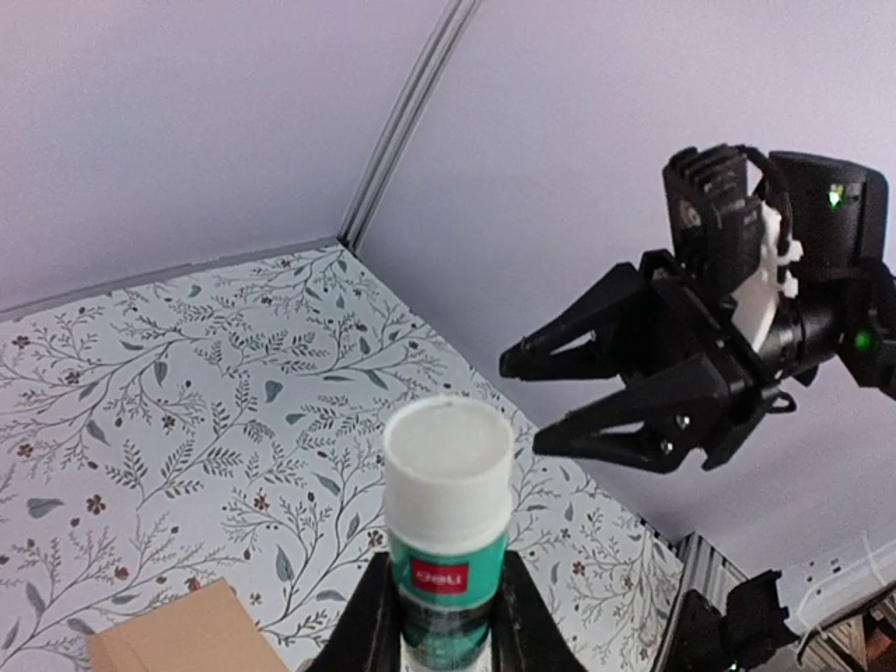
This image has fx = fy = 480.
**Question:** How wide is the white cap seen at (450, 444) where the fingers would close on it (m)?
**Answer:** 0.016

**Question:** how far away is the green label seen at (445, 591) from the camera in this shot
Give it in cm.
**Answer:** 6.6

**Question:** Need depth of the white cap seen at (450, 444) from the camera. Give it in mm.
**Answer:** 61

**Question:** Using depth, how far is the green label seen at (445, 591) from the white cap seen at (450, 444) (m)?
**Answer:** 0.026

